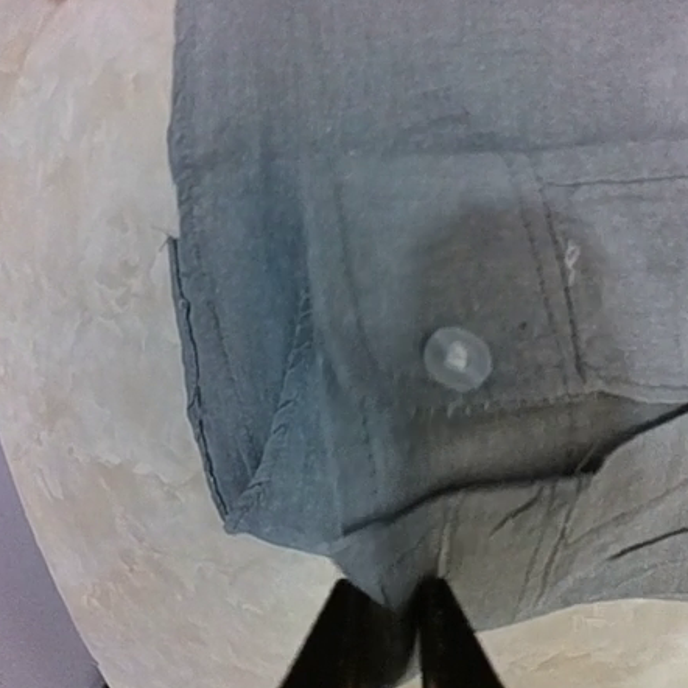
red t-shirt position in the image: Red t-shirt not visible
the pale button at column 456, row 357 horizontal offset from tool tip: 17 millimeters right
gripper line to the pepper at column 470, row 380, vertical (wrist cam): Can't see any pepper
